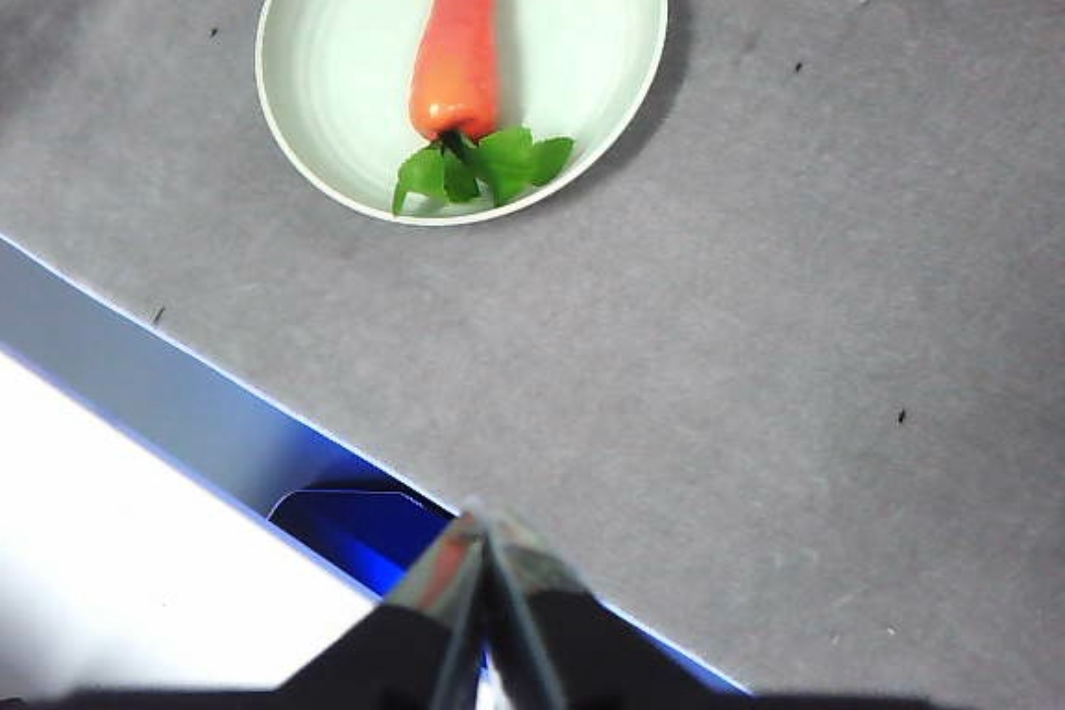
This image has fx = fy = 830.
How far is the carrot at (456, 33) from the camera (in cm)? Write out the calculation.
Actual size ~ 3.5 cm
Edge pixels: (422, 33), (496, 33)
Size in pixels = 496 - 422 = 74 px
Depth = focal length * actual size / size in pixels = 830 * 3.5 / 74 = 39.3 cm
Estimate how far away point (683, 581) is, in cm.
35.1
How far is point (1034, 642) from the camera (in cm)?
32.2
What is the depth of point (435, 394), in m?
0.389
